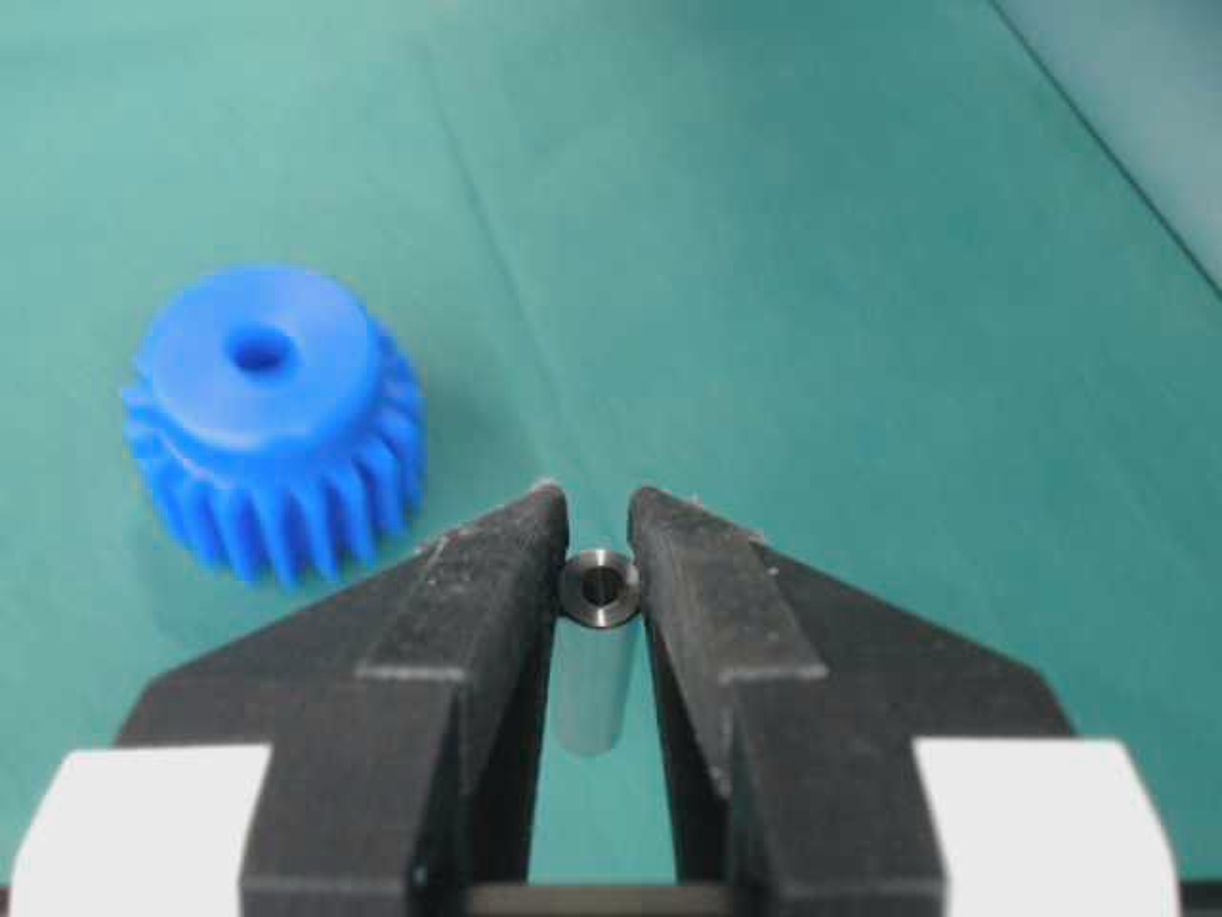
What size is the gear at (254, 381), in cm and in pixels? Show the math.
Real size ≈ 6.8 cm
Edge pixels: (202, 282), (344, 552)
Size in pixels = √((344 − 202)² + (552 − 282)²) = 305 px
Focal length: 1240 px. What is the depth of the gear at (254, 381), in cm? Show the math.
Distance from the camera = focal length × real size ÷ size in pixels = 1240 × 6.8 ÷ 305 = 27.6 cm
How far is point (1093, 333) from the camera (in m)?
0.353
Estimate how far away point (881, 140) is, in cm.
39.5
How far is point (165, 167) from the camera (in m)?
0.360
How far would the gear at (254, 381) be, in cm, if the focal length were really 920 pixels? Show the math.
Distance from the camera = focal length × real size ÷ size in pixels = 920 × 6.8 ÷ 305 = 20.5 cm
